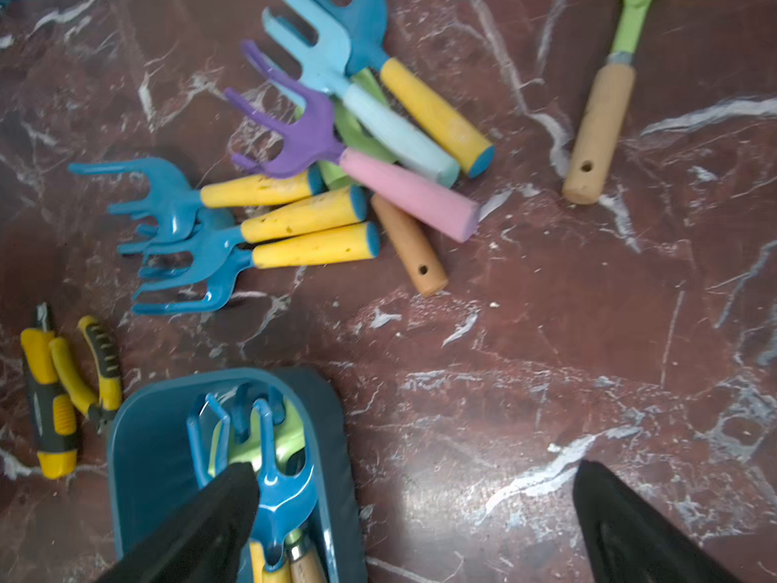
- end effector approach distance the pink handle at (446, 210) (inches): 5.8
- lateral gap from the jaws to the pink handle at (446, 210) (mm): right: 19
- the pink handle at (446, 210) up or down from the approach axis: up
